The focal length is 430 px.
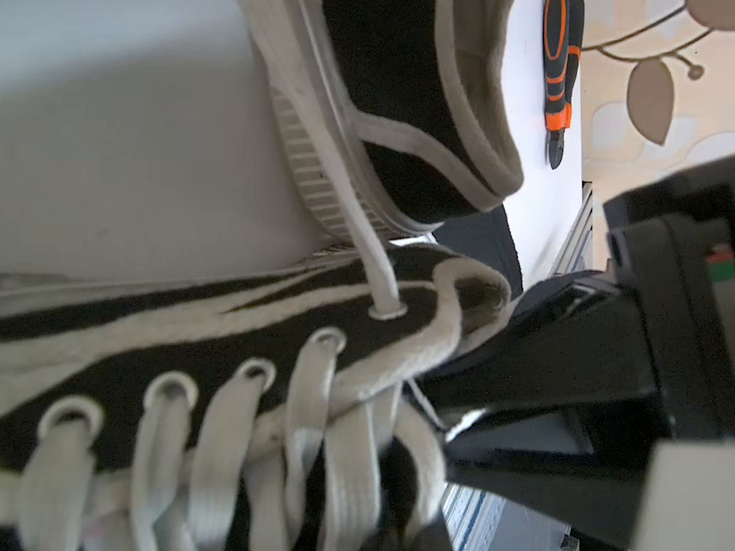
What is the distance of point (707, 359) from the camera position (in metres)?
0.095

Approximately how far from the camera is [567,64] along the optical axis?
0.394 m

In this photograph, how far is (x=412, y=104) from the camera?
126mm

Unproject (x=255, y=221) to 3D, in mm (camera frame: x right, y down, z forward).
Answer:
(-40, -19, 163)

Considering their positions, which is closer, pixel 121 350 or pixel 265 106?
pixel 121 350

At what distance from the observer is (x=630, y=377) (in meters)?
0.102

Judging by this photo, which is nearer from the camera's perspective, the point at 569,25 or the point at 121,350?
the point at 121,350

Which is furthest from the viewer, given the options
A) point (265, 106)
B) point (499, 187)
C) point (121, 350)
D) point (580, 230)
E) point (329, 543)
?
point (580, 230)

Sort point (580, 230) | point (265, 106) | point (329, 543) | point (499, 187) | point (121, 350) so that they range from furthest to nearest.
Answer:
point (580, 230) > point (265, 106) > point (499, 187) > point (121, 350) > point (329, 543)

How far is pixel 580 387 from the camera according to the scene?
106mm

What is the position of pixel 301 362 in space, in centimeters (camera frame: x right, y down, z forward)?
(-1.4, 1.8, 9.5)

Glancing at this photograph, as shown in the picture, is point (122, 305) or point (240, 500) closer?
point (240, 500)

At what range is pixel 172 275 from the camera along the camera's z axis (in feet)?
0.463

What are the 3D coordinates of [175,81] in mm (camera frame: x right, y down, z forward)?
(-57, -55, 135)

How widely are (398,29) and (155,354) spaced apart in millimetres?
99

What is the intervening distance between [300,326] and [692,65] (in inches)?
24.86

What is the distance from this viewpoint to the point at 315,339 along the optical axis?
0.101 metres

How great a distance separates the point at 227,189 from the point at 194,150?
16 mm

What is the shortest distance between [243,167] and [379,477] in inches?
4.33

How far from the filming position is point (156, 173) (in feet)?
0.437

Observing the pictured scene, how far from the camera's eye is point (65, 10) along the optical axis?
0.112 meters

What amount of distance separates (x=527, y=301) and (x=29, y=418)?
12.3cm
